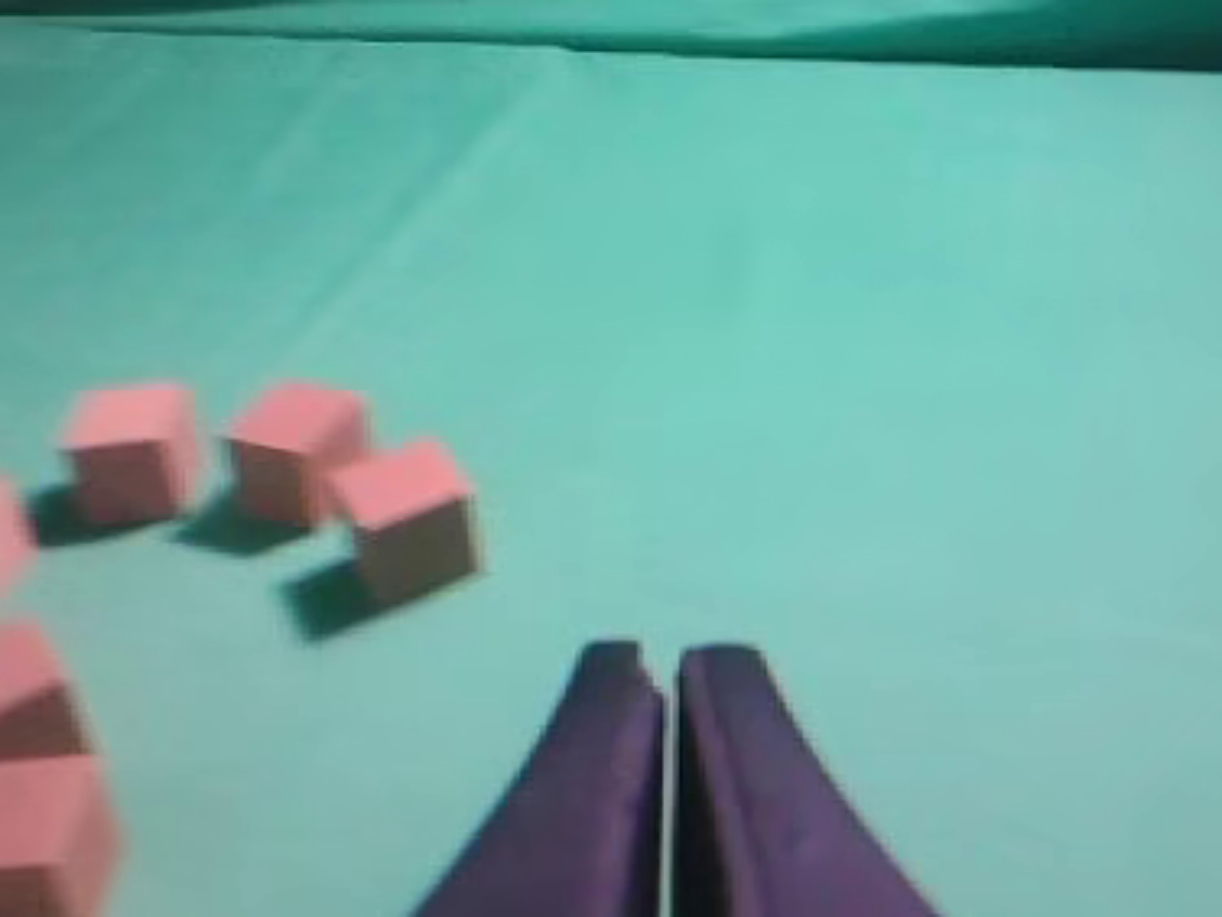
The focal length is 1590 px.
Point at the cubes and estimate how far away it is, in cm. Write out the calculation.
Location: (404, 521)
Opposite edges: (386, 449), (435, 591)
Apparent size = sqrt((435 - 386)**2 + (591 - 449)**2) = 150 px
Real size ~ 4.0 cm
Distance from the camera = focal length * real size / apparent size = 1590 * 4.0 / 150 = 42.4 cm
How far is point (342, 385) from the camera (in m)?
0.52
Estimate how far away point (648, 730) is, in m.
0.10
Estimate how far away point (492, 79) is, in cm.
73.6
